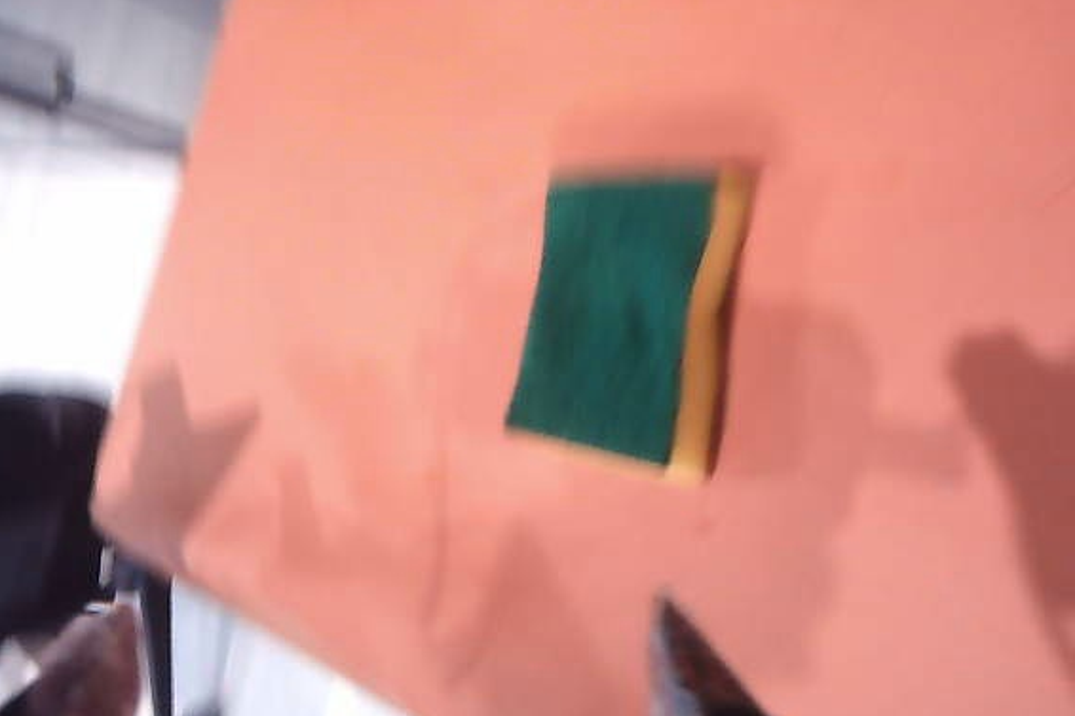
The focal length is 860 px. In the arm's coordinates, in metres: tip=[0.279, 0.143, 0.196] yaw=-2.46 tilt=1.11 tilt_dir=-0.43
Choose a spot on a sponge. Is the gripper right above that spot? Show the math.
Sponge: pixel (623, 323)
Going straight down, the gripper lands at: (948, 618)
Error right in the picture: about -0.080 m
Error up in the picture: about 0.093 m
Picture right, in the arm's axes = (cos(yaw), sin(yaw)) = (cos(-2.46), sin(-2.46)) = (-0.777, -0.630)
Picture up, in the arm's axes = (-sin(yaw), cos(yaw)) = (0.630, -0.777)
Move = error right * picture right + error up * picture up = -0.080 * (-0.777, -0.630) + 0.093 * (0.630, -0.777) = (0.121, -0.022) m
New position = tip + move = (0.279, 0.143) + (0.121, -0.022) = (0.400, 0.121) m
Distance to move = sqrt(0.121^2 + (-0.022)^2) = 0.123 m
Lined up (within 0.02 m)? 0.123 >= 0.02, so no
